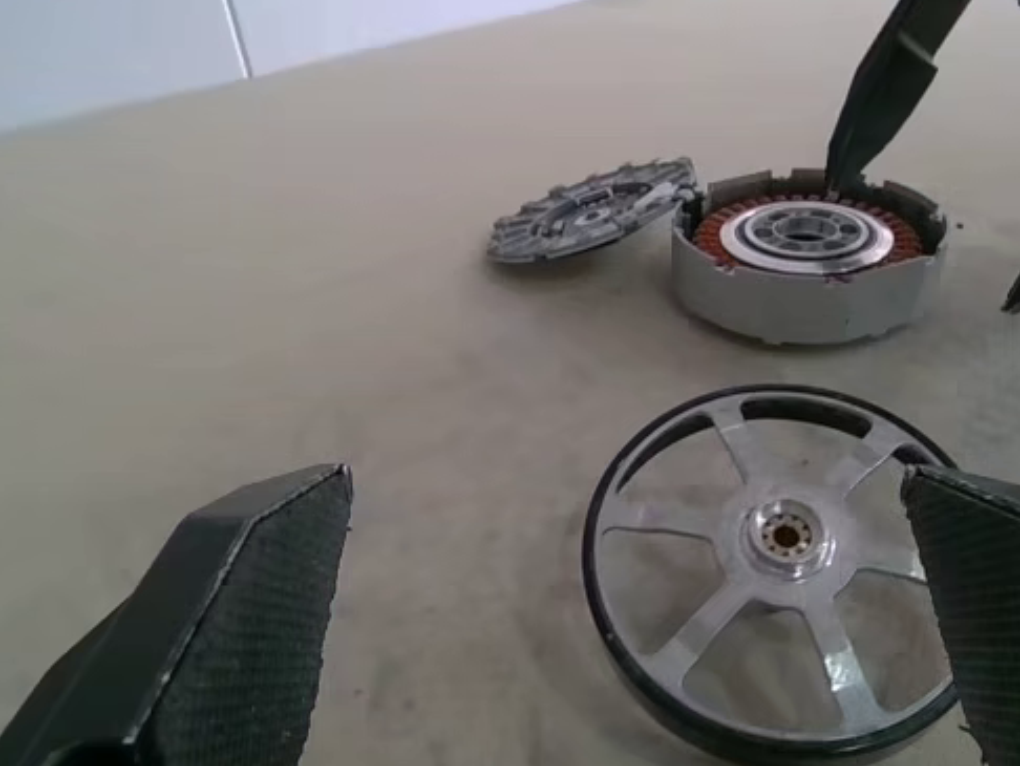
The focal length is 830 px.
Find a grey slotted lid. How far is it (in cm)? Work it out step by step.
Location: (592, 215)
Endpoints: (487, 247), (696, 178)
Span in pixels = sqrt((696 - 487)**2 + (247 - 178)**2) = 220 px
Real span ~ 9.1 cm
Depth = focal length * real span / span in pixels = 830 * 9.1 / 220 = 34.3 cm
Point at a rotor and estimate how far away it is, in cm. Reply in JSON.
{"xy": [777, 565], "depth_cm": 18.0}
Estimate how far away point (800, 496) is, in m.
0.187
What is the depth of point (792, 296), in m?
0.268
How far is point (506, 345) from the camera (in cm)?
29.8
